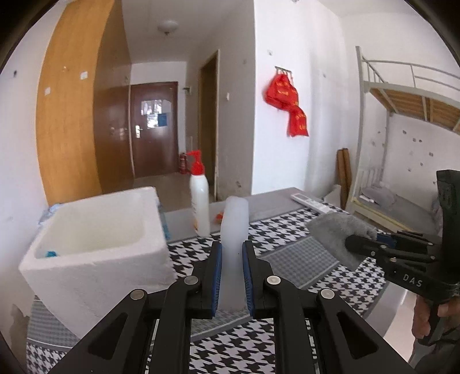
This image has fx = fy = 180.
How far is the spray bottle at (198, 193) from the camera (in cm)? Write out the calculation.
Physical span ≈ 3.8 cm
Edge pixels: (191, 194), (208, 192)
Apparent span = √((208 − 191)² + (194 − 192)²) = 17 px
Depth = focal length × physical span / apparent span = 180 × 3.8 / 17 = 40.2 cm
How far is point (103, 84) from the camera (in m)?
0.979
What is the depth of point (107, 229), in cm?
22.2
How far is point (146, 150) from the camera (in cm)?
333.2
